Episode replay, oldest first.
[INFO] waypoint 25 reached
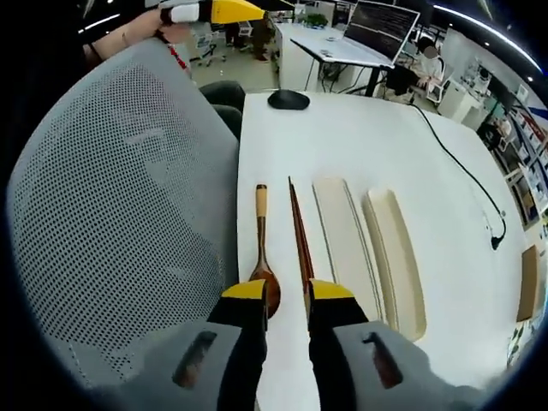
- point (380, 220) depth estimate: 245 millimeters.
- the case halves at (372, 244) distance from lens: 232 millimeters.
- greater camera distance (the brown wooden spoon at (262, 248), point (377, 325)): The brown wooden spoon at (262, 248).
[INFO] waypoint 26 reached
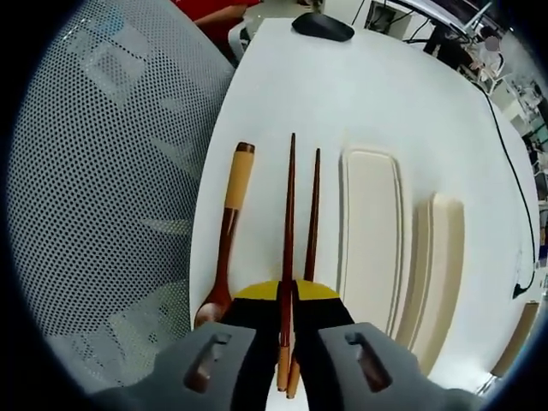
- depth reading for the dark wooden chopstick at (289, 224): 133 millimeters.
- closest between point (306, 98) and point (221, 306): Point (221, 306).
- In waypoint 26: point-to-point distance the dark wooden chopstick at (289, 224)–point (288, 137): 74 millimeters.
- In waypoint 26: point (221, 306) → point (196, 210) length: 79 millimeters.
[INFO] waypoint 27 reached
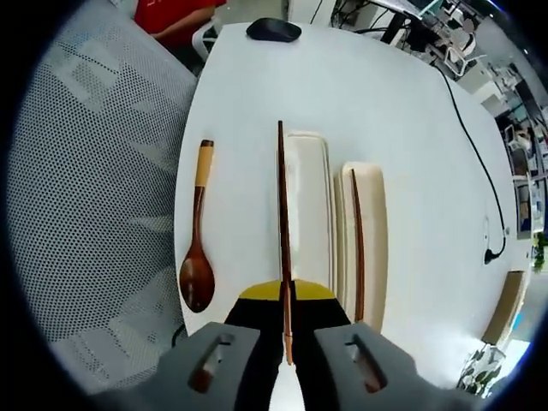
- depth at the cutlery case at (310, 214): 187 millimeters.
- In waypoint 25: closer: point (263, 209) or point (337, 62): Point (263, 209).
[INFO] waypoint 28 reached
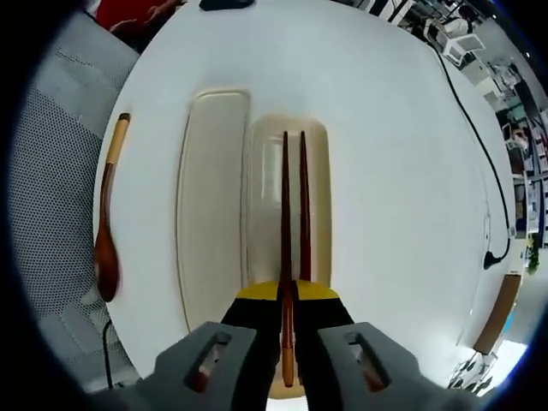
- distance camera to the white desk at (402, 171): 149 millimeters.
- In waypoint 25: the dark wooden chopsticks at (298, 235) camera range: 238 millimeters.
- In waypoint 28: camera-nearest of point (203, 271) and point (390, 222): Point (203, 271).
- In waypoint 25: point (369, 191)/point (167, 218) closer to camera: Point (167, 218).
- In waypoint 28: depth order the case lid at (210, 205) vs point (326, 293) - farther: The case lid at (210, 205).
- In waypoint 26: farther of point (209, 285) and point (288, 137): Point (288, 137).
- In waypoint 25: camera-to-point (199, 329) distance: 55 millimeters.
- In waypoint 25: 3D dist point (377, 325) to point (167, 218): 187 millimeters.
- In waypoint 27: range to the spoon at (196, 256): 163 millimeters.
